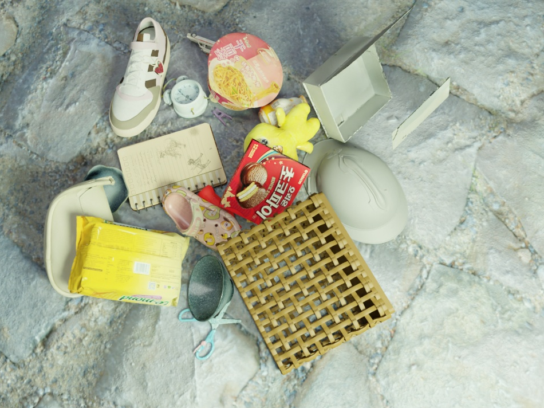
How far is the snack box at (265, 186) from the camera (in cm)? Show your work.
Edges: (281, 153), (246, 219)
Real size parallel to the image plane ≈ 15.6 cm
Size in pixels = √((281 − 246)² + (219 − 153)²) = 75 px
Focal length ≈ 530 px
Distance from the camera = focal length × real size ÷ size in pixels = 530 × 15.6 ÷ 75 = 110.2 cm
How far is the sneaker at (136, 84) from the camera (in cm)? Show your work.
Edges: (158, 23), (120, 136)
Real size parallel to the image plane ≈ 27.9 cm
Size in pixels = √((158 − 120)² + (136 − 23)²) = 119 px
Distance from the camera = focal length × real size ÷ size in pixels = 530 × 27.9 ÷ 119 = 124.3 cm
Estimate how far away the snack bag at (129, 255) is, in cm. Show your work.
Edges: (76, 253), (181, 273)
Real size parallel to the image plane ≈ 21.9 cm
Size in pixels = √((181 − 76)² + (273 − 253)²) = 107 px
Distance from the camera = focal length × real size ÷ size in pixels = 530 × 21.9 ÷ 107 = 108.5 cm
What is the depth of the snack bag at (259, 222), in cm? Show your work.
Edges: (248, 220), (288, 218)
Real size parallel to the image plane ≈ 8.5 cm
Size in pixels = √((288 − 248)² + (220 − 218)²) = 40 px
Distance from the camera = focal length × real size ÷ size in pixels = 530 × 8.5 ÷ 40 = 112.6 cm
